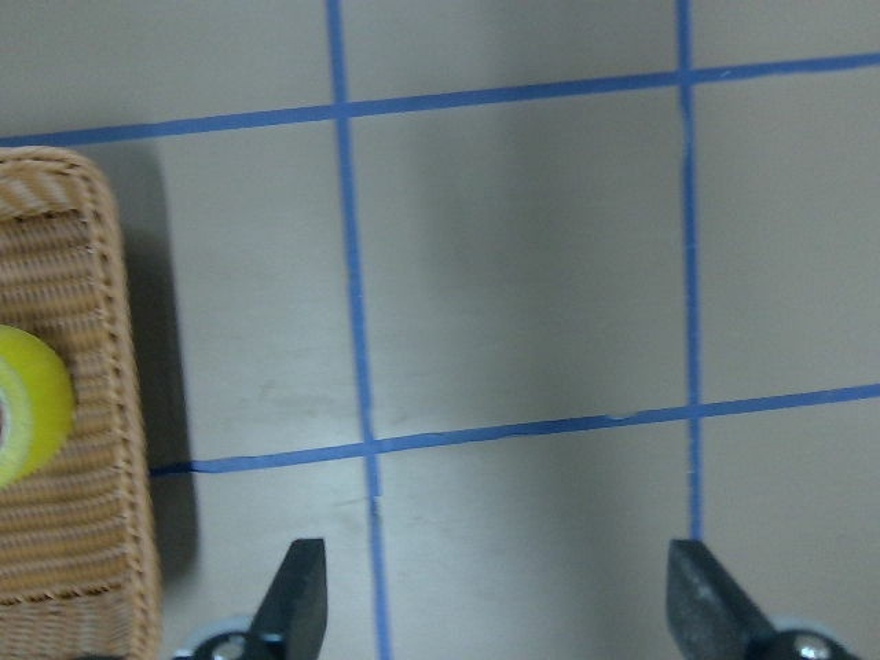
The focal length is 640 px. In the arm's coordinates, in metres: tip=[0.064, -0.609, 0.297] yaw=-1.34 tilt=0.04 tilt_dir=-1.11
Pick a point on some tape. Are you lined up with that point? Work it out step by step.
Tape: at (35, 378)
Going straight down, the gripper lands at: (443, 370)
Error right in the image ≈ -0.263 m
Error up in the image ≈ 0.006 m
Image right, in the arm's axes = (cos(yaw), sin(yaw)) = (cos(-1.34), sin(-1.34)) = (0.229, -0.973)
Image up, in the arm's axes = (-sin(yaw), cos(yaw)) = (0.973, 0.229)
Move = error right × image right + error up × image up = -0.263 × (0.229, -0.973) + 0.006 × (0.973, 0.229) = (-0.054, 0.257) m
Goal = tip + move = (0.064, -0.609) + (-0.054, 0.257) = (0.010, -0.352) m
Distance to move = √((-0.054)² + 0.257²) = 0.263 m
Lined up (within 0.02 m)? 0.263 ≥ 0.02, so no
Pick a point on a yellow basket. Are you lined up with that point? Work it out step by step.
Yellow basket: at (77, 550)
Going straight down, the gripper lands at: (443, 370)
Error right in the image ≈ -0.265 m
Error up in the image ≈ -0.127 m
Image right, in the arm's axes = (cos(yaw), sin(yaw)) = (cos(-1.34), sin(-1.34)) = (0.229, -0.973)
Image up, in the arm's axes = (-sin(yaw), cos(yaw)) = (0.973, 0.229)
Move = error right × image right + error up × image up = -0.265 × (0.229, -0.973) + (-0.127) × (0.973, 0.229) = (-0.184, 0.229) m
Goal = tip + move = (0.064, -0.609) + (-0.184, 0.229) = (-0.120, -0.380) m
Distance to move = √((-0.184)² + 0.229²) = 0.294 m
Lined up (within 0.02 m)? 0.294 ≥ 0.02, so no
